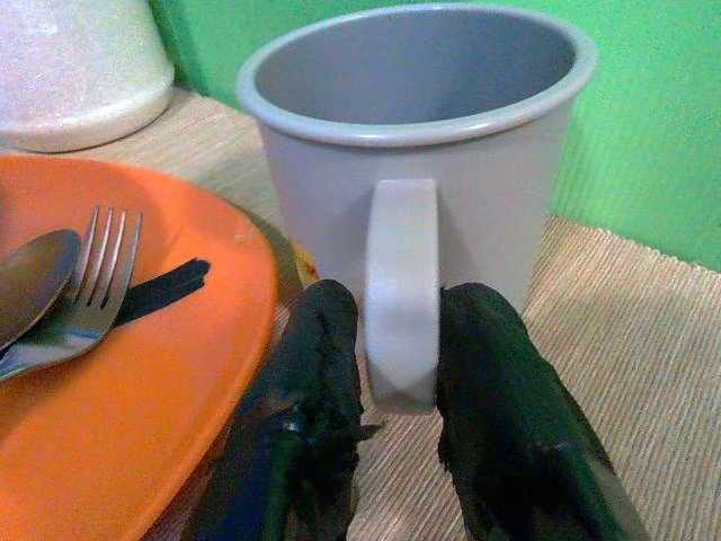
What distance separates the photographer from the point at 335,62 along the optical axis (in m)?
0.141

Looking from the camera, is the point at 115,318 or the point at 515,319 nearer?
the point at 515,319

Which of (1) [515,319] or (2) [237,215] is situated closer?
(1) [515,319]

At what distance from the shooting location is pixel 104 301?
0.537 ft

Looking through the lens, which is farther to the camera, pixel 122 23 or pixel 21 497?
pixel 122 23

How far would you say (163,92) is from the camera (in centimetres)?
28.6

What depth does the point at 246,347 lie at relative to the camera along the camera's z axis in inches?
5.44

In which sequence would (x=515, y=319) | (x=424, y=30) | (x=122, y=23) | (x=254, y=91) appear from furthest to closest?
(x=122, y=23) → (x=424, y=30) → (x=254, y=91) → (x=515, y=319)

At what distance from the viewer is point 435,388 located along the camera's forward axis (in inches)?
3.11

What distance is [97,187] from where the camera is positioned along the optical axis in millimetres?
212

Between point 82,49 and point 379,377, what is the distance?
0.250m

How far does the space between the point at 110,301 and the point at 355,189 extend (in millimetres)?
115

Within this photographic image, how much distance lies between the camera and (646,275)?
6.57 inches

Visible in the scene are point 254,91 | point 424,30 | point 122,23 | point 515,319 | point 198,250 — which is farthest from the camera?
point 122,23

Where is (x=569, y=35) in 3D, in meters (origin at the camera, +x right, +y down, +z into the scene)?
(0.050, -0.056, 0.109)

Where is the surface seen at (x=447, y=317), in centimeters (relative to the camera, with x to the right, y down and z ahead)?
(1.5, 0.9, 8.1)

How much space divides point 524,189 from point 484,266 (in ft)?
0.070

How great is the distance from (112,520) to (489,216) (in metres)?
0.114

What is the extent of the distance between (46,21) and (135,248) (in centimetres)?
13.1

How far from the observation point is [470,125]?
0.085m

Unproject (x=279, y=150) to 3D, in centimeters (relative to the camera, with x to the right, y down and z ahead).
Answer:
(-1.8, -2.7, 10.5)

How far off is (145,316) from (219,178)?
96mm

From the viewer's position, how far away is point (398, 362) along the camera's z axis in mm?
78
